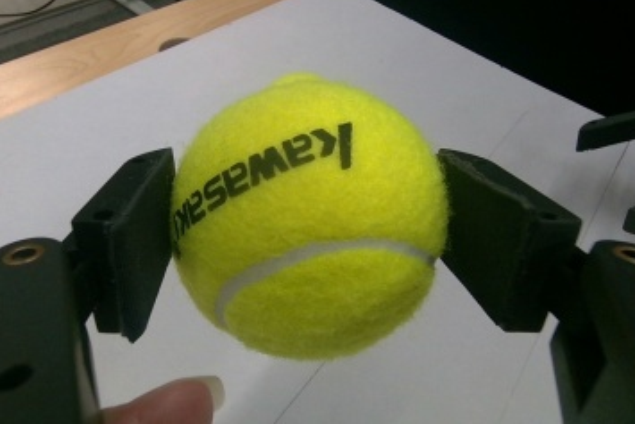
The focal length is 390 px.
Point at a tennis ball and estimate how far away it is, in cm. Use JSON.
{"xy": [308, 199], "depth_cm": 7.8}
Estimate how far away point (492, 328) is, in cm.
24.9
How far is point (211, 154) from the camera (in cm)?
9.0
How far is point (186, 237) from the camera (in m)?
0.092
